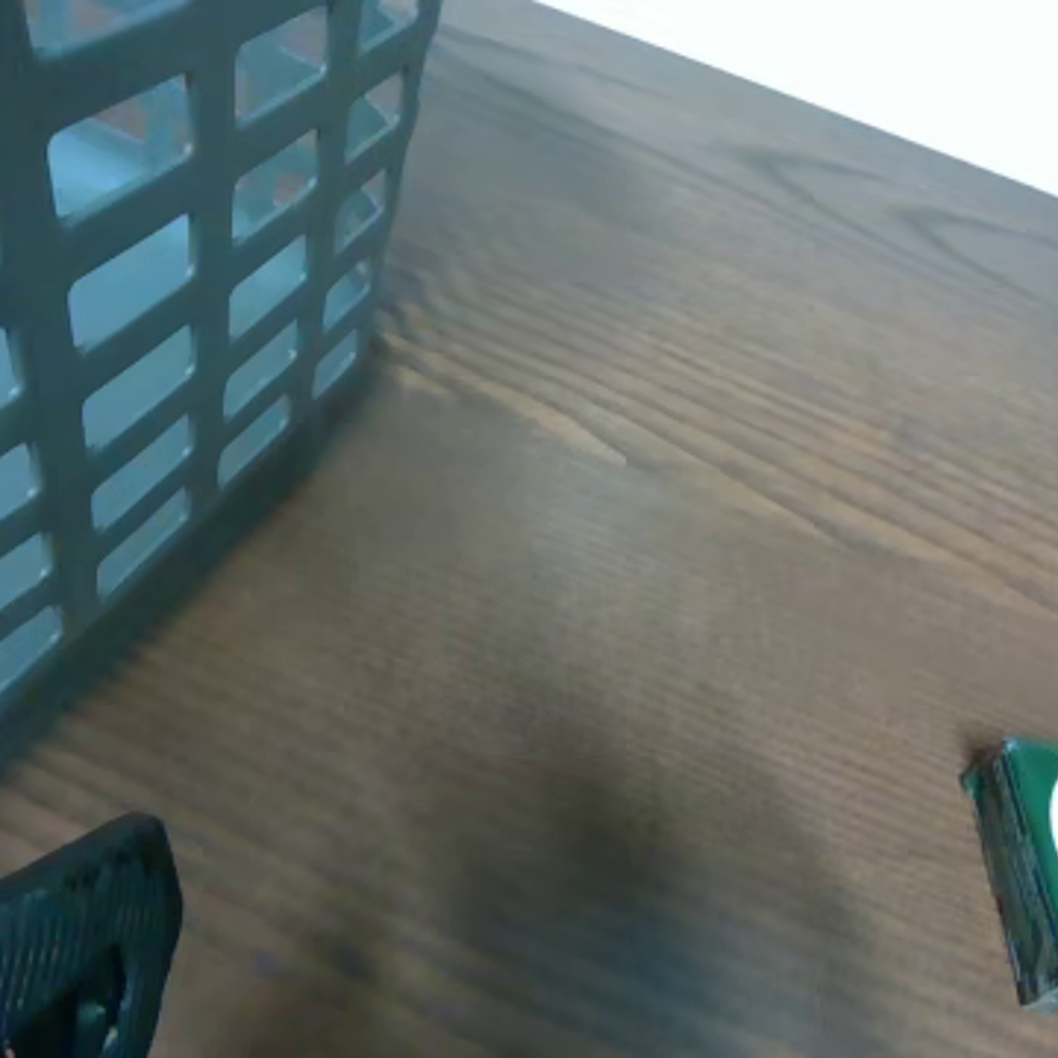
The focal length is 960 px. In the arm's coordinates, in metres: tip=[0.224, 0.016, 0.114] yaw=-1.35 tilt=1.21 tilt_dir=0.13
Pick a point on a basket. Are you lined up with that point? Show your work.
Basket: pixel (42, 201)
Going straight down, the gripper lands: below the image
Error right in the image ≈ -0.080 m
Error up in the image ≈ 0.071 m
Image right, in the arm's axes = (cos(yaw), sin(yaw)) = (cos(-1.35), sin(-1.35)) = (0.219, -0.976)
Image up, in the arm's axes = (-sin(yaw), cos(yaw)) = (0.976, 0.219)
Move = error right × image right + error up × image up = -0.080 × (0.219, -0.976) + 0.071 × (0.976, 0.219) = (0.052, 0.094) m
Target = tip + move = (0.224, 0.016) + (0.052, 0.094) = (0.276, 0.110) m
Length of the move = √(0.052² + 0.094²) = 0.107 m
Lined up (within 0.02 m)? 0.107 ≥ 0.02, so no
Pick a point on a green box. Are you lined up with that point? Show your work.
Green box: pixel (1053, 792)
Going straight down, the gripper lands: below the image
Error right in the image ≈ 0.140 m
Error up in the image ≈ 0.078 m
Image right, in the arm's axes = (cos(yaw), sin(yaw)) = (cos(-1.35), sin(-1.35)) = (0.219, -0.976)
Image up, in the arm's axes = (-sin(yaw), cos(yaw)) = (0.976, 0.219)
Move = error right × image right + error up × image up = 0.140 × (0.219, -0.976) + 0.078 × (0.976, 0.219) = (0.107, -0.120) m
Target = tip + move = (0.224, 0.016) + (0.107, -0.120) = (0.331, -0.104) m
Length of the move = √(0.107² + (-0.120)²) = 0.161 m
Lined up (within 0.02 m)? 0.161 ≥ 0.02, so no
